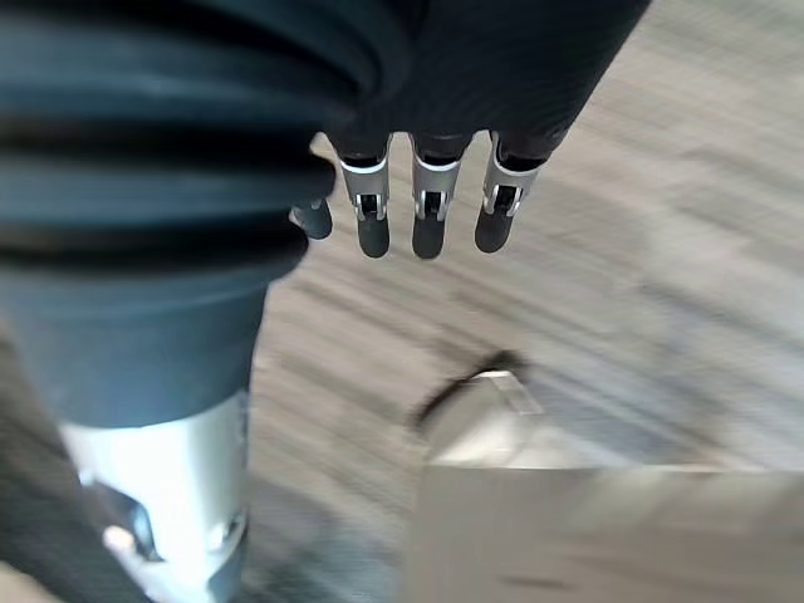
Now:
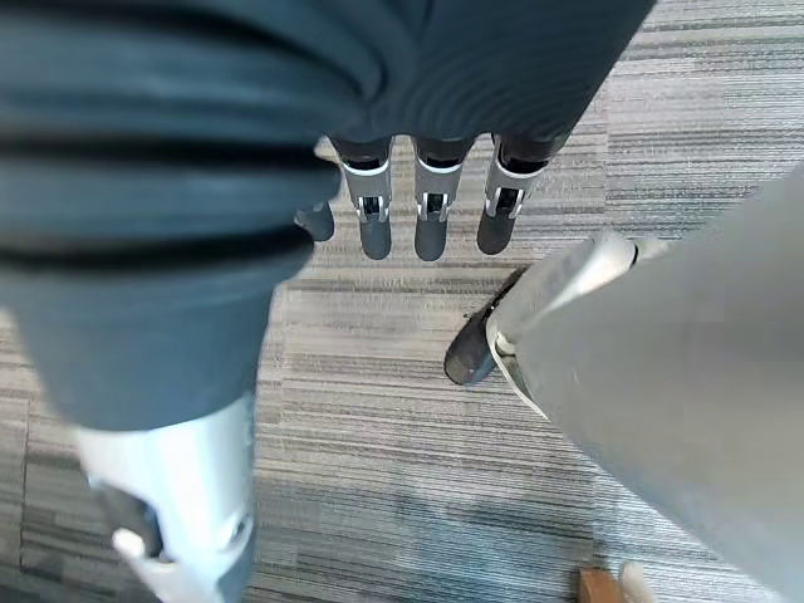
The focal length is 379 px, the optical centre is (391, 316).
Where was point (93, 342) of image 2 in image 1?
on the gripper
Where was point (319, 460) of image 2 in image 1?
hidden
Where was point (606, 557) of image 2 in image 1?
out of view
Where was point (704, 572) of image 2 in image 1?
out of view
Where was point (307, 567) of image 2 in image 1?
hidden
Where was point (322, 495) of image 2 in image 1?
hidden
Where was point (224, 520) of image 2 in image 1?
on the gripper
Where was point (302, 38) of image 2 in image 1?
on the gripper
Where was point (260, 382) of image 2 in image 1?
hidden
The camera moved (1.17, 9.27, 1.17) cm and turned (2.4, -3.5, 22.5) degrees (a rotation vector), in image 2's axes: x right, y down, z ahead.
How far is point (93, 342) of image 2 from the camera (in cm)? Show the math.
Match in image 1: it moves with the camera, so can't triangulate
Depth by eye ≈ 5.2 cm
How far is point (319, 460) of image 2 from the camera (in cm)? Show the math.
Match in image 1: hidden, so can't triangulate
Depth by eye ≈ 55.4 cm
